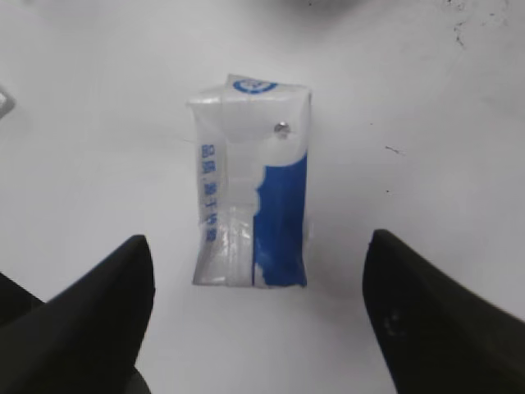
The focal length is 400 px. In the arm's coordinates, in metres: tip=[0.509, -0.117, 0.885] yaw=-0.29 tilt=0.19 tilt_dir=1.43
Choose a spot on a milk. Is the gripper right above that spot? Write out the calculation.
Milk: at (250, 185)
Where the gripper would land: (260, 266)
Error right in the image ≈ -0.003 m
Error up in the image ≈ 0.025 m
Image right, in the arm's axes = (cos(yaw), sin(yaw)) = (cos(-0.29), sin(-0.29)) = (0.958, -0.286)
Image up, in the arm's axes = (-sin(yaw), cos(yaw)) = (0.286, 0.958)
Move = error right × image right + error up × image up = -0.003 × (0.958, -0.286) + 0.025 × (0.286, 0.958) = (0.004, 0.025) m
New position = tip + move = (0.509, -0.117) + (0.004, 0.025) = (0.513, -0.092) m
Distance to move = √(0.004² + 0.025²) = 0.025 m
Lined up (within 0.02 m)? 0.025 ≥ 0.02, so no
